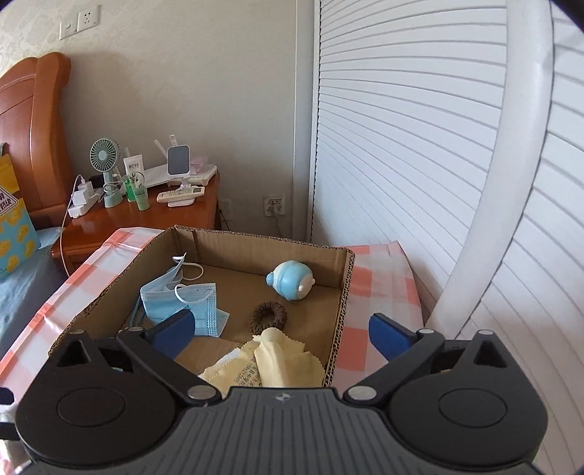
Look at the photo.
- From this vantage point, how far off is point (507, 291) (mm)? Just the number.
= 182
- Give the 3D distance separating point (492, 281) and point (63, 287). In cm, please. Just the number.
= 60.8
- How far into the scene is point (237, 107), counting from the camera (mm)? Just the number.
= 822
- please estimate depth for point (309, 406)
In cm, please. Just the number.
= 5.2
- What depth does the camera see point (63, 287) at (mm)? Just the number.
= 360
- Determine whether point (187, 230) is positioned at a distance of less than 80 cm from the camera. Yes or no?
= yes
